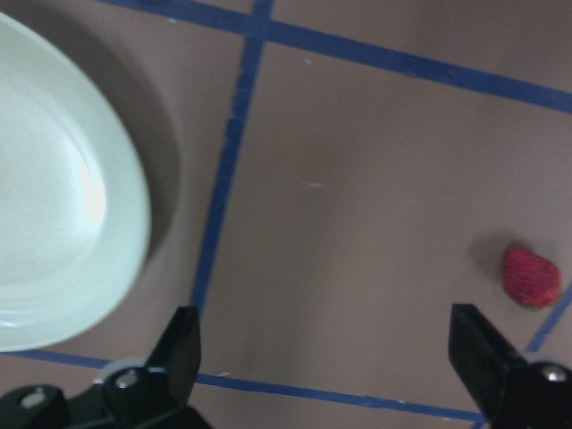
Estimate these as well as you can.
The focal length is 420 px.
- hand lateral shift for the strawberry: 126 mm to the right
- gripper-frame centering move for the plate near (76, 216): 134 mm to the left, then 21 mm up
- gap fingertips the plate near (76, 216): 156 mm
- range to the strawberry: 245 mm
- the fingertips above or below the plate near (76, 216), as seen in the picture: below
